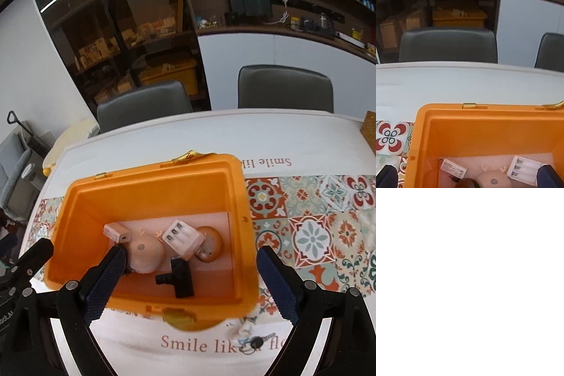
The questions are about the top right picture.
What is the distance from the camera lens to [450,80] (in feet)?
1.86

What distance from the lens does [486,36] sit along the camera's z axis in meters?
0.63

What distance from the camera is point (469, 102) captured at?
1.624 ft

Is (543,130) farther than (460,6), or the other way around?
(460,6)

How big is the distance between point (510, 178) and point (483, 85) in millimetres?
314

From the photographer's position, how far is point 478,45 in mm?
643

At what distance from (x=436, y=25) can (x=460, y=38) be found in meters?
0.54

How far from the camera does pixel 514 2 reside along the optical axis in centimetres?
88.6

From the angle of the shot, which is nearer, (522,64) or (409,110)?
(409,110)

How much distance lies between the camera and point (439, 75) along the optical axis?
23.14 inches

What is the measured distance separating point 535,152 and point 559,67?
47.1 centimetres

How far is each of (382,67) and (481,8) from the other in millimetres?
1025

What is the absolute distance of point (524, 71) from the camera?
63.4 centimetres

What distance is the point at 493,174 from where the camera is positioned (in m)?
0.29

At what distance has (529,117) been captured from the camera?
278mm

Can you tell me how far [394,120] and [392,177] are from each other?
365mm

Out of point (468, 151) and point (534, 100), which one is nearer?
point (468, 151)

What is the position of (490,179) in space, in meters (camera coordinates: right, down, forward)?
(0.036, 0.148, 0.277)

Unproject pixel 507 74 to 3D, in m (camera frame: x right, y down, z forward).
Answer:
(0.135, -0.072, 0.615)

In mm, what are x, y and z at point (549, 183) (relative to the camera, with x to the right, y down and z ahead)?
(49, 53, 89)

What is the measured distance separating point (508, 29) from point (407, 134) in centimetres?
86.5

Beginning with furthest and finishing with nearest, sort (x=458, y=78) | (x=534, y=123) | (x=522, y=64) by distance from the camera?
1. (x=522, y=64)
2. (x=458, y=78)
3. (x=534, y=123)

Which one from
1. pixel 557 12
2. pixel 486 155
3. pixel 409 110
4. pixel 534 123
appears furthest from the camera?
pixel 557 12
